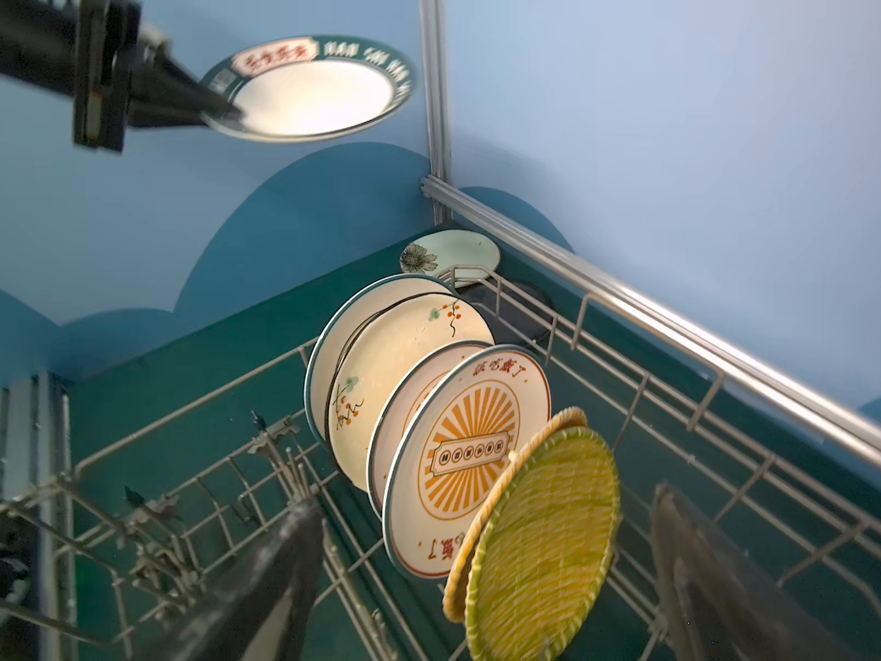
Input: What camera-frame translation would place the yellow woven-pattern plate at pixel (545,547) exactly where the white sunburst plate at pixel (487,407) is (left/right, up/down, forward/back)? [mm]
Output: left 47 / up 97 / forward 39
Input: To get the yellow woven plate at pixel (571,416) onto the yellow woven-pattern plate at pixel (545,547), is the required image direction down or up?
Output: down
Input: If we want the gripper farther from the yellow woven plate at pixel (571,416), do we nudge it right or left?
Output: left
